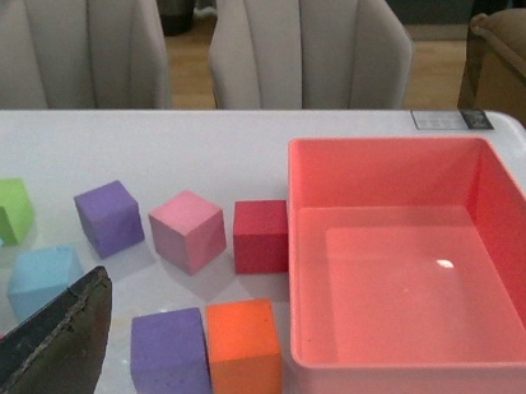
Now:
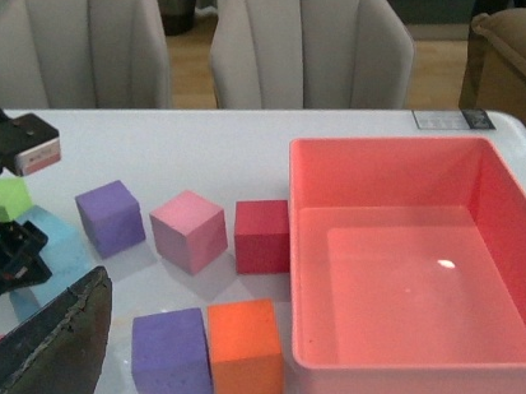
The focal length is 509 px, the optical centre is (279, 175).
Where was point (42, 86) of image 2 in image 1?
[41, 87]
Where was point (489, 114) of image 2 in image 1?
[488, 114]
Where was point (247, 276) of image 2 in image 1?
[246, 275]
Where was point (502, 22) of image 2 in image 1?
[500, 22]
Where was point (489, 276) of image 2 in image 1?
[488, 275]
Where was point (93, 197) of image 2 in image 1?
[92, 197]
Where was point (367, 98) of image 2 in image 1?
[366, 99]
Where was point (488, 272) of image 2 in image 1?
[486, 271]
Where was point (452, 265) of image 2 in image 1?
[451, 265]
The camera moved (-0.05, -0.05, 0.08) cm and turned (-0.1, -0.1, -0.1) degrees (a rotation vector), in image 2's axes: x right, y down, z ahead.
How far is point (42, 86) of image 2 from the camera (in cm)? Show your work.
In image 1: (41, 87)
Lens distortion: small
With the camera's turn undone = (41, 87) rotated by (0.1, 0.1, 0.1) degrees = (42, 86)
Parallax in x = 42 - 42 = 0 px, too small to triangulate
Estimated depth ~ 121.0 cm
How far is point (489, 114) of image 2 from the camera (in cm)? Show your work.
In image 1: (488, 114)
Lens distortion: small
With the camera's turn undone = (488, 114) rotated by (0.1, 0.1, 0.1) degrees = (489, 113)
Parallax in y = 113 - 114 = -1 px, too small to triangulate
Estimated depth ~ 91.5 cm
